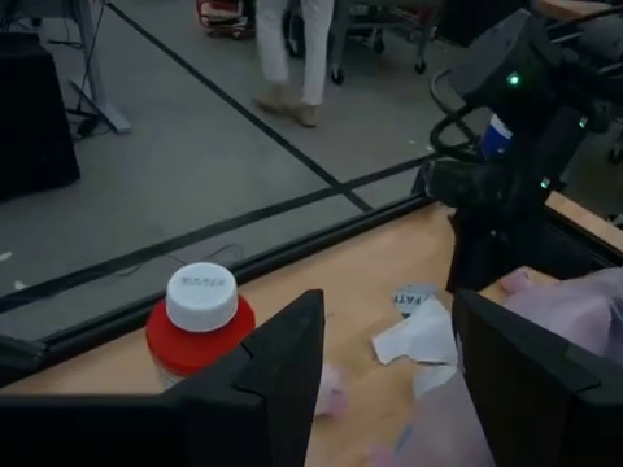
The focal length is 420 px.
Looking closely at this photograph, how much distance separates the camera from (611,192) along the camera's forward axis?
2.69 meters

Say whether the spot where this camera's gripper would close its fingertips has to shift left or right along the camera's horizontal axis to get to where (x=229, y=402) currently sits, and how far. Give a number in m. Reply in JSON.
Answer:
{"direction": "left", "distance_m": 0.032}

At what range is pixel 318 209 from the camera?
6.944 feet

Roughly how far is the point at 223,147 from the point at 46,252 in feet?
3.54

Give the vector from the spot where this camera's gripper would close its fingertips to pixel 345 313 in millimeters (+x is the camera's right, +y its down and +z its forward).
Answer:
(19, 73, 379)

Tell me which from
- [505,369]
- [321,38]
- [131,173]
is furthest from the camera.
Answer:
[321,38]

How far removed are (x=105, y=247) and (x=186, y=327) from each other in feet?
5.35

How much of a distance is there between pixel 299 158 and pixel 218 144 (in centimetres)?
45.8

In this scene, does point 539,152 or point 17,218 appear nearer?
point 539,152

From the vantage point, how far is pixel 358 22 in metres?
3.45

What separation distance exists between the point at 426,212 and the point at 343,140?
6.982ft

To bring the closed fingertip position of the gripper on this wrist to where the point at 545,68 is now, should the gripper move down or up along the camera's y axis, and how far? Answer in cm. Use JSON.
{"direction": "up", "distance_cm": 14.5}

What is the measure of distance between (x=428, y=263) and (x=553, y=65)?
0.32m

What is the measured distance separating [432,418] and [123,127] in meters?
2.50

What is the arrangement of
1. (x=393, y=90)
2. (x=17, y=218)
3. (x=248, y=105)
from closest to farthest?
1. (x=17, y=218)
2. (x=248, y=105)
3. (x=393, y=90)

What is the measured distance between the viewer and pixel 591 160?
10.030ft

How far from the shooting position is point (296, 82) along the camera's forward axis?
3.26m

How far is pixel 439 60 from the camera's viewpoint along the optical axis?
14.673 feet

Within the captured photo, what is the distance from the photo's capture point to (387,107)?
10.719 ft

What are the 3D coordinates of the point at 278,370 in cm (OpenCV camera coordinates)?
(-0.5, 2.1, 6.6)

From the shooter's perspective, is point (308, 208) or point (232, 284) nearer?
point (232, 284)

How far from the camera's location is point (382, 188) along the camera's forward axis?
2.36 metres

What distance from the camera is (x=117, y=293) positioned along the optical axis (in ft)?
5.07

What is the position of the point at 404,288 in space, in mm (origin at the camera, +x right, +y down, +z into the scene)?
(120, 71, 529)

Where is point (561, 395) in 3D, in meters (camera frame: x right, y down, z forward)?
(0.037, 0.024, 0.058)

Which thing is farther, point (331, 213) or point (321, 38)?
point (321, 38)

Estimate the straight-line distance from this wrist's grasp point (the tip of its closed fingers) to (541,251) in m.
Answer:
0.25
